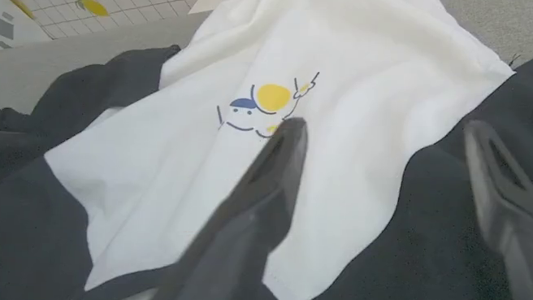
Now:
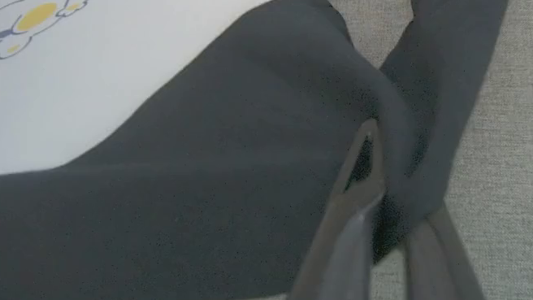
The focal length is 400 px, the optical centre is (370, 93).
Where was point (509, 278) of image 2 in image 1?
out of view
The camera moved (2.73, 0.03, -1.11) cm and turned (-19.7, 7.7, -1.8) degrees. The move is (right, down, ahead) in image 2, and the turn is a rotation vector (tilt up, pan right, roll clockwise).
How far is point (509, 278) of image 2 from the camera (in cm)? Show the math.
In image 1: out of view, so can't triangulate
Depth ~ 15.9 cm
